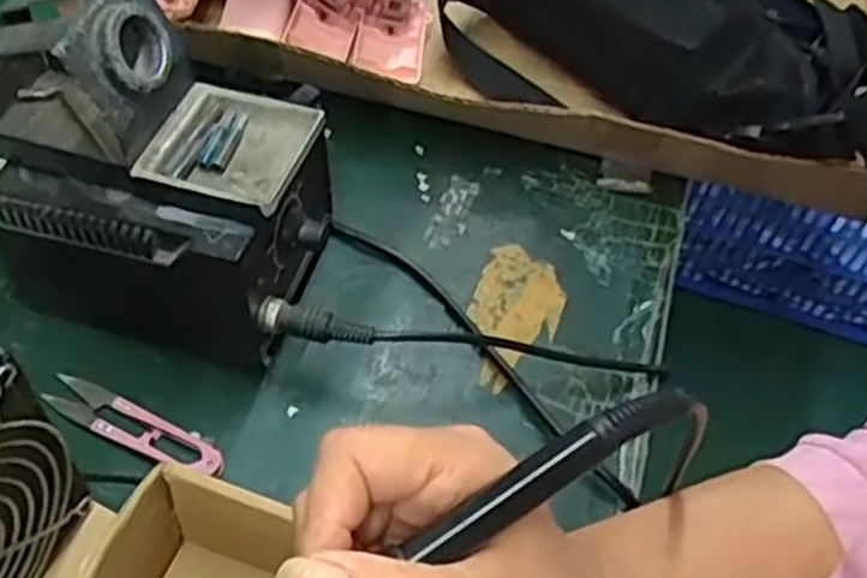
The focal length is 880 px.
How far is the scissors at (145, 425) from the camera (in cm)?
44.4
